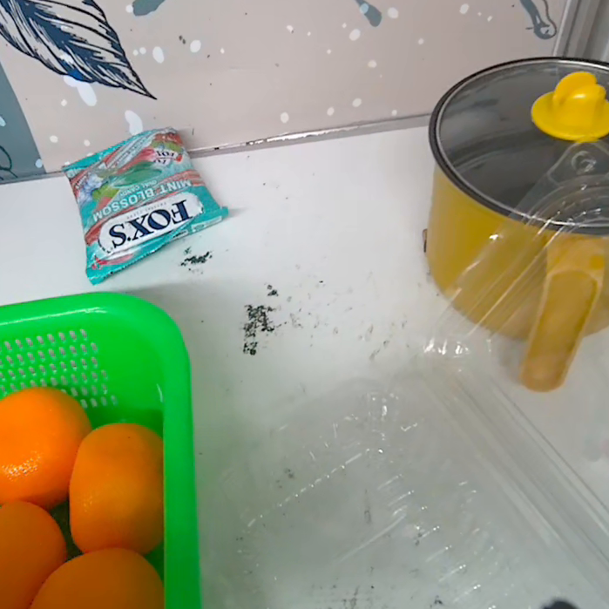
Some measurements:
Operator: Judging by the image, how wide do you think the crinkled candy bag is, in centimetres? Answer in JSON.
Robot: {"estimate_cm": 11.5}
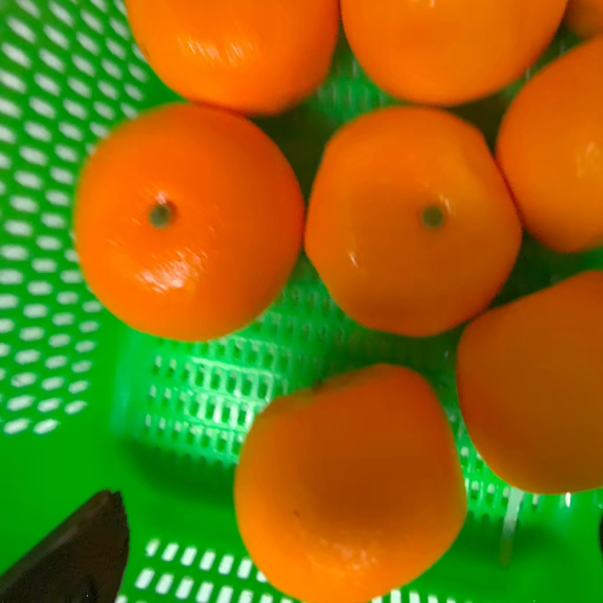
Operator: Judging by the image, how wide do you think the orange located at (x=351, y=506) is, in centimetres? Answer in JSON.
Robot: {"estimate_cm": 7.0}
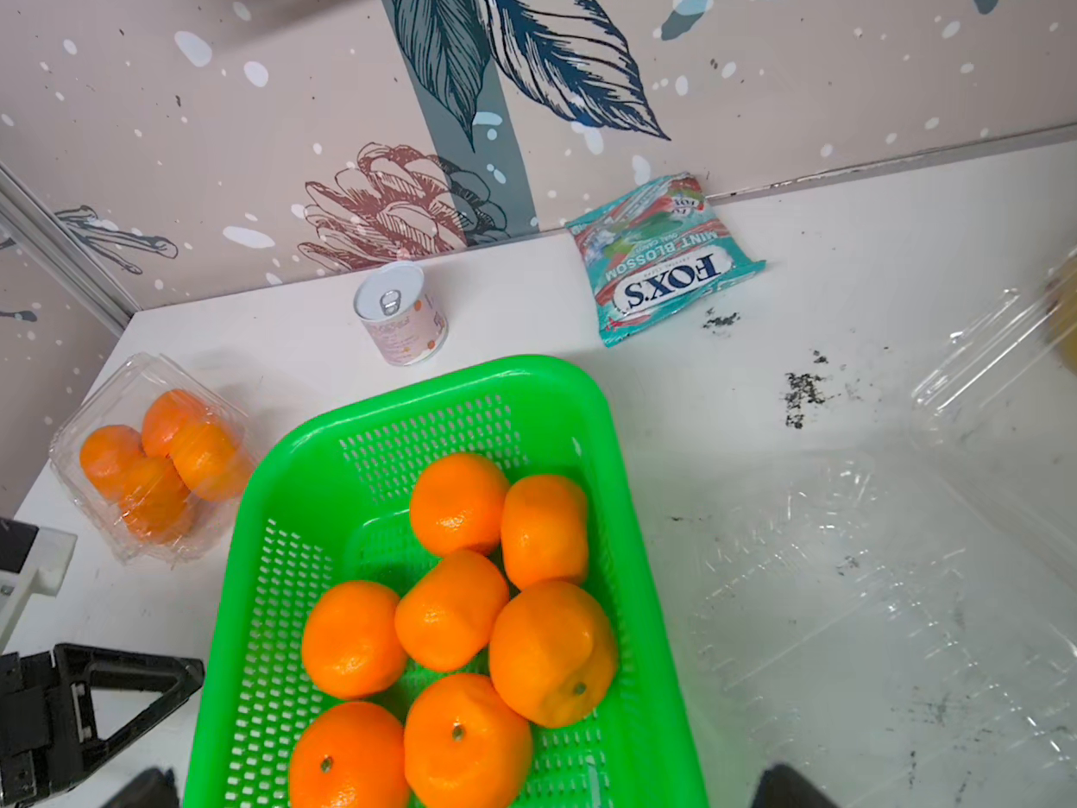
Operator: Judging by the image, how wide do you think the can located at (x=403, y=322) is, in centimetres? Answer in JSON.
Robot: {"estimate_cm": 6.4}
